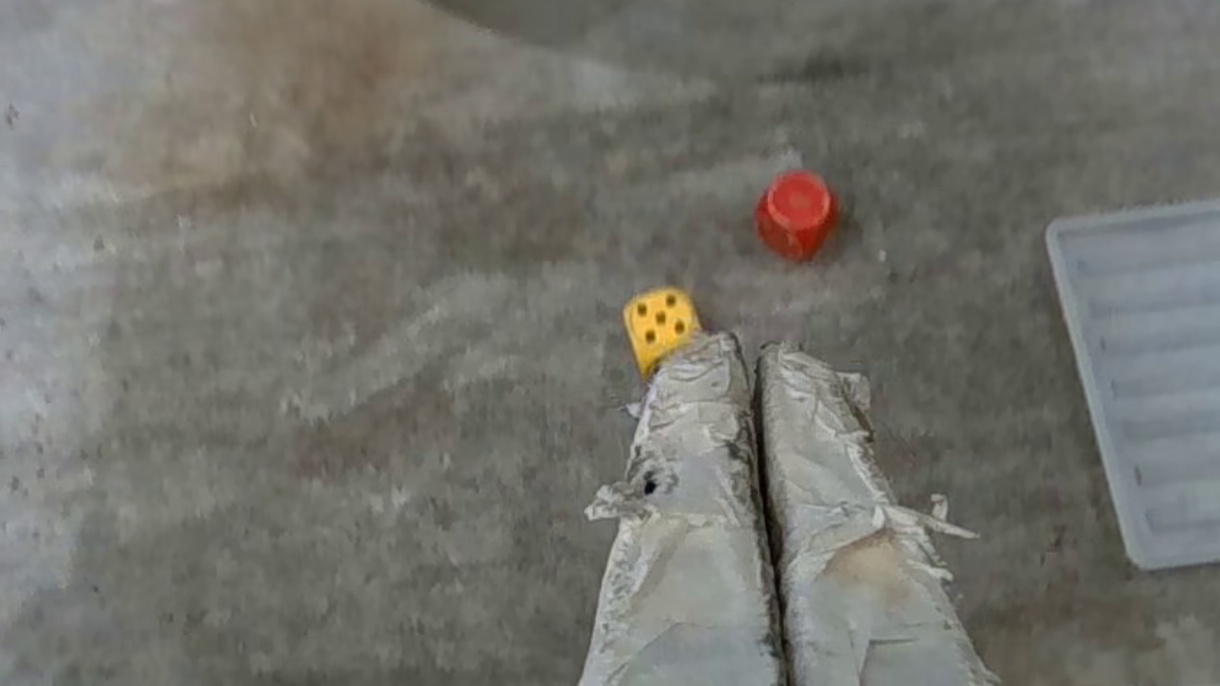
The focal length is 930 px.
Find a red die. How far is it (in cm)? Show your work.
Position in the image: (796, 213)
Endpoints: (771, 251), (821, 176)
Apparent size = √((821 - 771)² + (251 - 176)²) = 90 px
True size ≈ 6.6 cm
Depth = focal length · true size / apparent size = 930 · 6.6 / 90 = 68.2 cm
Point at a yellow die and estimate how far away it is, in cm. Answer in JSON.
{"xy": [659, 324], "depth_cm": 66.8}
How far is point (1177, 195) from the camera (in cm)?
72.9
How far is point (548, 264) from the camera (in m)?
0.743
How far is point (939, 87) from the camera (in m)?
0.769
